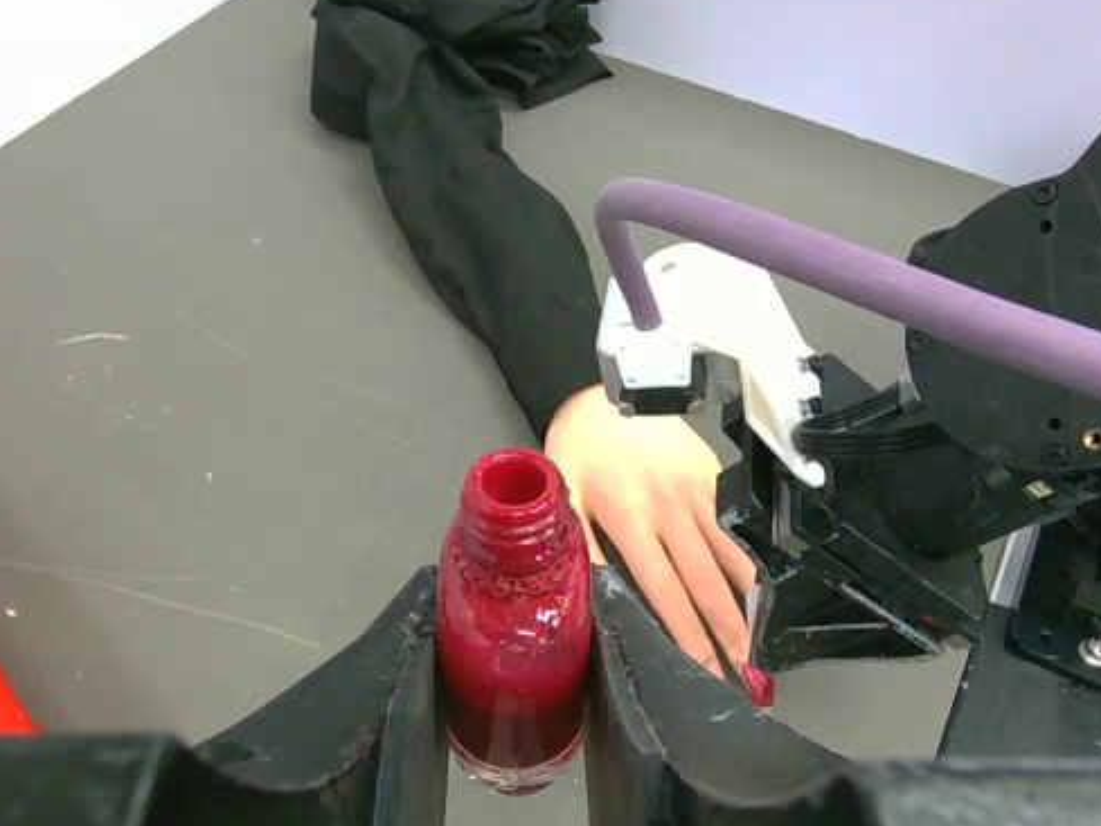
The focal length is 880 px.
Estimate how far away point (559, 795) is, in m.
0.373
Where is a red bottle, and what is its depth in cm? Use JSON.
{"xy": [516, 624], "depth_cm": 10.2}
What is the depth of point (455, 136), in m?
0.567
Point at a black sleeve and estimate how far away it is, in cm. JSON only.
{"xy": [406, 39], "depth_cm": 58.3}
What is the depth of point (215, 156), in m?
0.625
